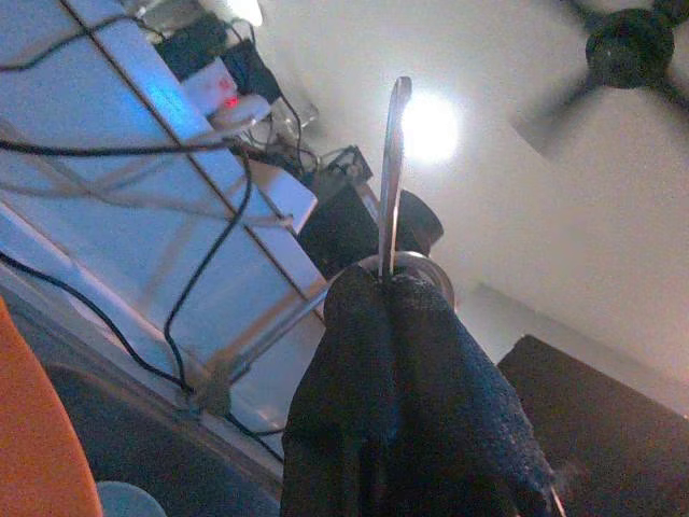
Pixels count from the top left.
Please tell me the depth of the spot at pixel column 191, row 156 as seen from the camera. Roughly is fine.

~0.46 m

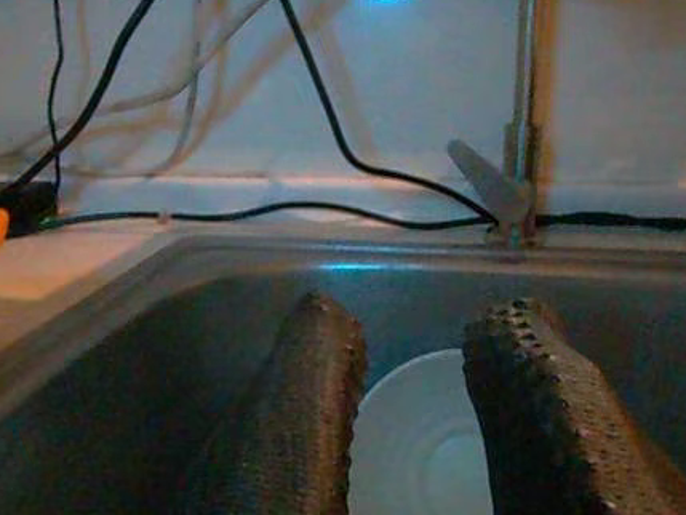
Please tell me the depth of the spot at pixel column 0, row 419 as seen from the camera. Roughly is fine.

~0.28 m

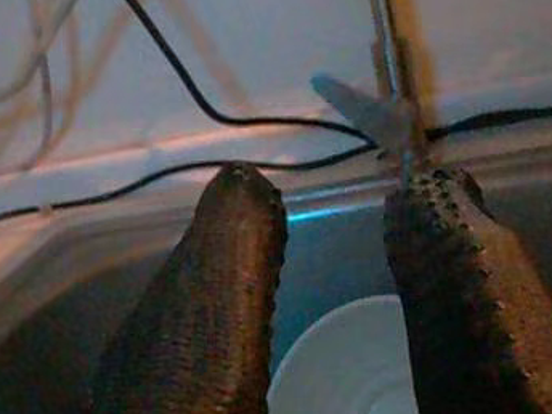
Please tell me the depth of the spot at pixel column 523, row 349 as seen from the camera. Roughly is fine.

~0.06 m

